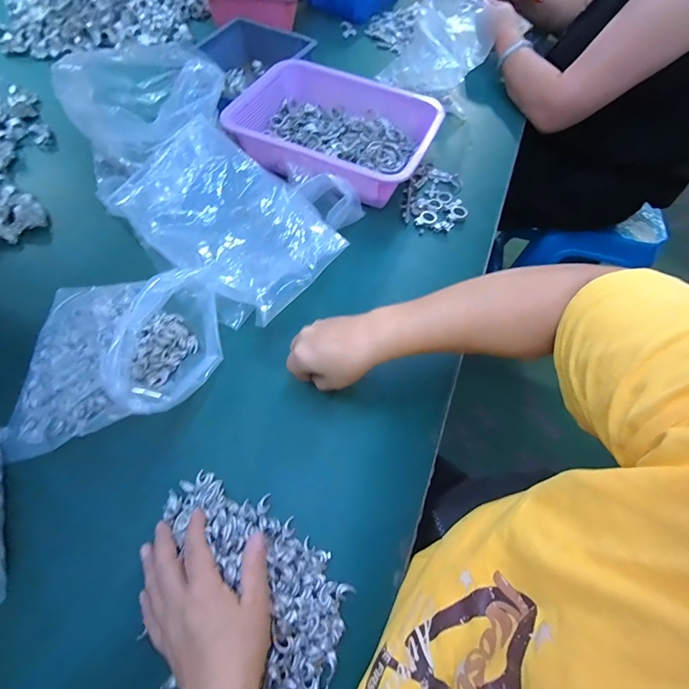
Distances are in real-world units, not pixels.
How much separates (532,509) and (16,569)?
0.443m

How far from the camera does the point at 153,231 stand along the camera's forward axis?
1.597 feet

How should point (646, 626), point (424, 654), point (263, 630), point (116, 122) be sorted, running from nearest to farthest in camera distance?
point (646, 626)
point (424, 654)
point (263, 630)
point (116, 122)

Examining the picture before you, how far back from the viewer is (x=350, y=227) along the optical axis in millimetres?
559

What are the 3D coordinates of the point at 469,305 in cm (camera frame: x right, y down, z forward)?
(11.1, -3.4, 32.6)

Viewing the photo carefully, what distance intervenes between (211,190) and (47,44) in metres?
0.574

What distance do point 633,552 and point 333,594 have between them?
0.848 feet

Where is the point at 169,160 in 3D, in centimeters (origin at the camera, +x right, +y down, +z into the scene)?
(-25.4, -26.6, 53.5)

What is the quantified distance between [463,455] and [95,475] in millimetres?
976

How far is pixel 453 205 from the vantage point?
588 millimetres

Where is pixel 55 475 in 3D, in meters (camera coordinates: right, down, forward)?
(-0.296, 0.134, 0.378)

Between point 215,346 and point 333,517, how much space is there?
0.772ft

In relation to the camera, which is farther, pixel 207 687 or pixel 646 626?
pixel 207 687

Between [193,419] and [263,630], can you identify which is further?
[193,419]

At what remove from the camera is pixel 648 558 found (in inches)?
6.21

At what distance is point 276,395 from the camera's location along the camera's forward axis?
0.449 m

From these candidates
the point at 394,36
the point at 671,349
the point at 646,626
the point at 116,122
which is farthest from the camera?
the point at 394,36

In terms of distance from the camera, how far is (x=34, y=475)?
0.370 meters

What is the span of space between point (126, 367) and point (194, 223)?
0.678 ft

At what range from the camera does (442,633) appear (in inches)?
9.09

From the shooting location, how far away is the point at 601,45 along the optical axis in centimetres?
60.2

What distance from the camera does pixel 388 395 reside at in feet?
1.505
